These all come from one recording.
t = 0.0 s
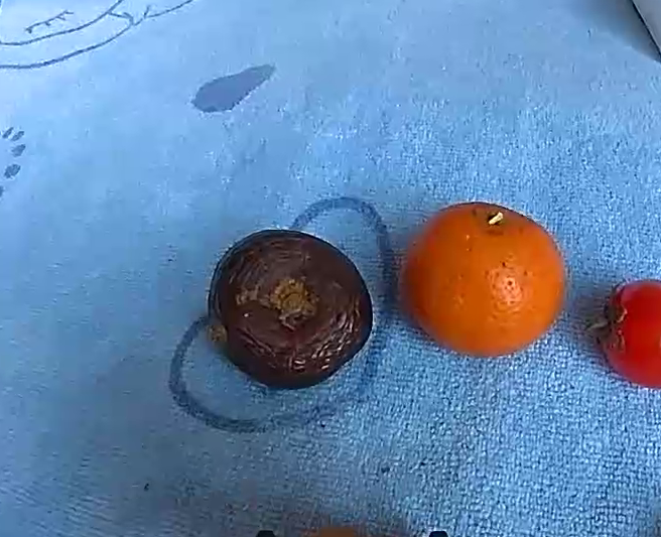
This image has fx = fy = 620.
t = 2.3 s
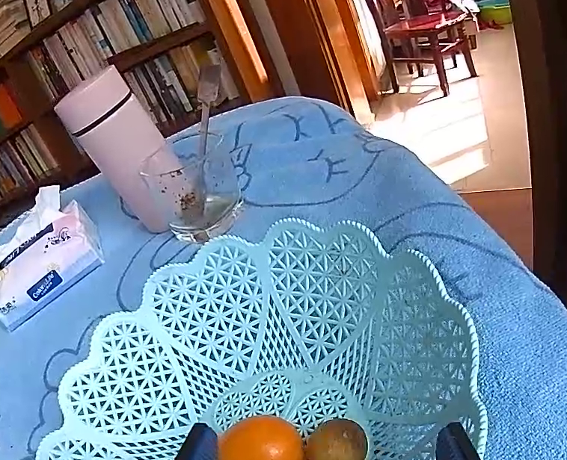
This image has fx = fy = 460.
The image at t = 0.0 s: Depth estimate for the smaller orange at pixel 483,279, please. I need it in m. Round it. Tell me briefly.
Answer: 0.14 m or so.
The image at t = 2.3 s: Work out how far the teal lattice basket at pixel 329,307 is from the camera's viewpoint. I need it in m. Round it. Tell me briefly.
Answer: Looks like 0.23 m.
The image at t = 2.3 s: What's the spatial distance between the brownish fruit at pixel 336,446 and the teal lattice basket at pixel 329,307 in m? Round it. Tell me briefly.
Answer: The distance is about 0.08 m.
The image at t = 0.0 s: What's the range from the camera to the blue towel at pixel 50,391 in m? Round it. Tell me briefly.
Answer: Estimated at 0.18 m.
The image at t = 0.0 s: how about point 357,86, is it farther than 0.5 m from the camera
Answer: nope
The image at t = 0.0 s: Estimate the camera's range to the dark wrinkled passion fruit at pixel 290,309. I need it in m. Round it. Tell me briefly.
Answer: I'd estimate 0.15 m.
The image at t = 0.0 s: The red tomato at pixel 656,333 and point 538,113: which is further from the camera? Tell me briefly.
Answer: Point 538,113, I'd say.
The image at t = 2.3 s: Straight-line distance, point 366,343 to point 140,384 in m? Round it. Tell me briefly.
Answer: ~0.13 m
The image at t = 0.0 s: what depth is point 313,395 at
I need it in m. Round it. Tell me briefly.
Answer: The camera is 0.16 m from point 313,395.
